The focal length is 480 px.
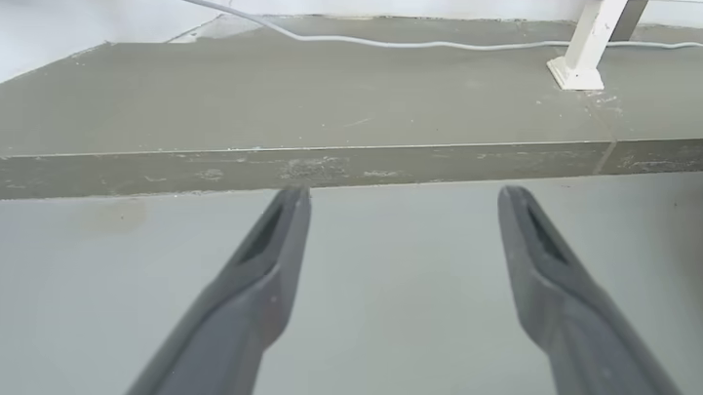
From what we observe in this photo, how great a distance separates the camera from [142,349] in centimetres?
52.5

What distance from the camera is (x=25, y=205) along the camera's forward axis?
642mm

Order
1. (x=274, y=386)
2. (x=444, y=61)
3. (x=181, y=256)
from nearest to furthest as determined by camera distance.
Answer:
(x=274, y=386) → (x=181, y=256) → (x=444, y=61)

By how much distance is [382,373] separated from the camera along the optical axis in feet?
1.685

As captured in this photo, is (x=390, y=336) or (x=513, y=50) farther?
(x=513, y=50)

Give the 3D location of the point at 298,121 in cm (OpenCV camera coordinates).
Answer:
(-7.0, -10.4, 65.3)

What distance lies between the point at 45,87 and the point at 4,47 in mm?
70

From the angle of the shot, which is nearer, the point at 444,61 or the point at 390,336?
the point at 390,336

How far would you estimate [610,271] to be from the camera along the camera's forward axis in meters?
0.599

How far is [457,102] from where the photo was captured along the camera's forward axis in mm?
697

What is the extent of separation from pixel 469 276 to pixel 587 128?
0.953 feet

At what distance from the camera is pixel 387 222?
63.9 centimetres

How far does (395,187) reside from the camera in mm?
678

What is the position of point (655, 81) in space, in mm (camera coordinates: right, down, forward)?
(510, -195, 755)

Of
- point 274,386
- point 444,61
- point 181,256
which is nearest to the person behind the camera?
point 274,386

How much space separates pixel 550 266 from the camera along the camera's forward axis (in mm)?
82

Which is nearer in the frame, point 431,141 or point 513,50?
point 431,141

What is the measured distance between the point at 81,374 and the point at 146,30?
1.700 feet

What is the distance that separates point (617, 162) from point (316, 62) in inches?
19.00

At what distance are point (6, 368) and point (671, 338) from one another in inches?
28.65

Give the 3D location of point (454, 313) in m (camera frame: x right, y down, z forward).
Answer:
(0.121, 0.135, 0.558)

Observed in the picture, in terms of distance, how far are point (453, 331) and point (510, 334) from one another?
6.5 cm

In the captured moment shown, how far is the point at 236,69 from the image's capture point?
2.382 ft
